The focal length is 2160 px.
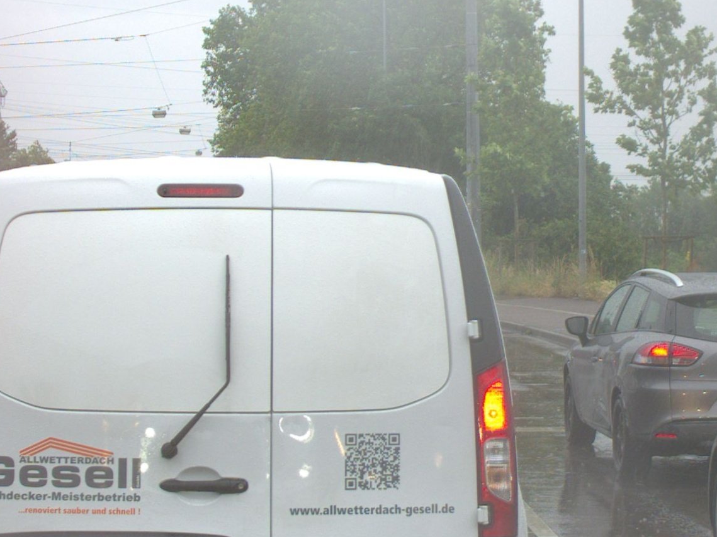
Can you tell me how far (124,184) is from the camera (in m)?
5.85

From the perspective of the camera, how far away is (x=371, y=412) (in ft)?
18.9

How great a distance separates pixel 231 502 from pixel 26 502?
557 millimetres

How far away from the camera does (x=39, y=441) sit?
5779 mm

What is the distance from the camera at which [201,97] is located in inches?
227

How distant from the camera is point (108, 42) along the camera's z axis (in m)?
5.77

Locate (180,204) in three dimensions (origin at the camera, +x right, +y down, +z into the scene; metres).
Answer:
(-0.48, -0.17, 5.84)

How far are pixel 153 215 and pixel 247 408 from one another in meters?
0.58

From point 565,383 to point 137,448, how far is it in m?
1.17

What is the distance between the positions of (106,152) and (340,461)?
104cm

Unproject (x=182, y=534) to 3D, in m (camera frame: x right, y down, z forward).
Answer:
(-0.47, 0.71, 5.74)

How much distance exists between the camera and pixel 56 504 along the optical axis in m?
5.76

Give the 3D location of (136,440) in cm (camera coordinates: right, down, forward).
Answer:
(-59, 46, 576)

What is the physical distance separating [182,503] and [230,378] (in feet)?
1.16

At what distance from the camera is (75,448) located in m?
5.78

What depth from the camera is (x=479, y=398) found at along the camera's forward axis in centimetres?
584

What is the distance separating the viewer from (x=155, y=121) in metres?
5.83

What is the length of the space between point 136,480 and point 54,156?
887mm
